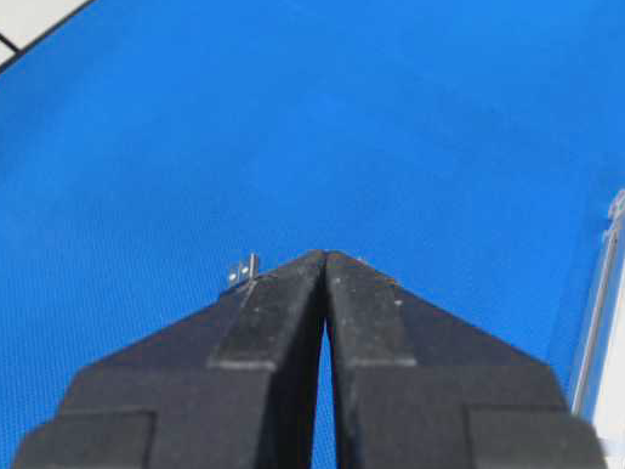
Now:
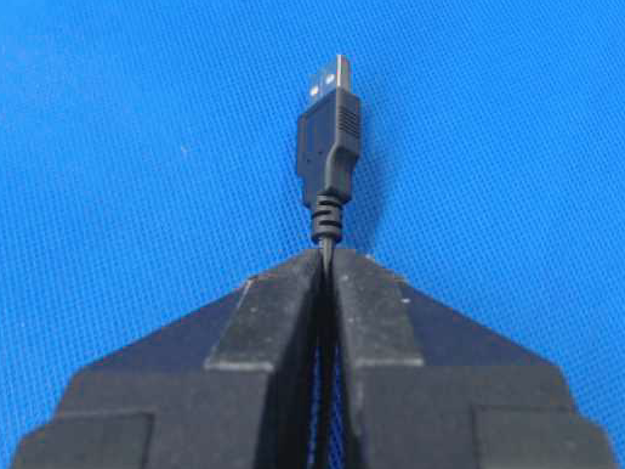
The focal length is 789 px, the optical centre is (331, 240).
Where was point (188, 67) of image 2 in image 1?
[176, 263]
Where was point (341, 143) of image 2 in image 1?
hidden
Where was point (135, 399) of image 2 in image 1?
on the gripper
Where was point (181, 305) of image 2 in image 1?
hidden
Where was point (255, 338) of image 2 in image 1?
on the gripper
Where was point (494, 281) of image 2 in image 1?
hidden
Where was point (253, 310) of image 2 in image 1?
on the gripper
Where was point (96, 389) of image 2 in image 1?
on the gripper
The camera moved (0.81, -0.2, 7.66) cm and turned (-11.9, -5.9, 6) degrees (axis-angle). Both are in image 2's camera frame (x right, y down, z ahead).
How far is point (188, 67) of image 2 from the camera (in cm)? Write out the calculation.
Match in image 1: (176, 263)
Lens distortion: small
Without the rotation = (176, 263) rotated by (11.9, 5.9, -6) degrees = (252, 111)
Parallax in x = 252 − 188 = 64 px
Pixels from centre = 252 − 331 = -79 px
Depth = (focal length × move right − pixels from centre × move ahead) / parallax = (789 × 0.81 − (-79) × 7.66) / 64 = (639.09 − (-605.14)) / 64 = 1244.23 / 64 = 19.4 cm
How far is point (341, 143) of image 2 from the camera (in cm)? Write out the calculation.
Match in image 1: hidden, so can't triangulate
Depth ≈ 16.7 cm
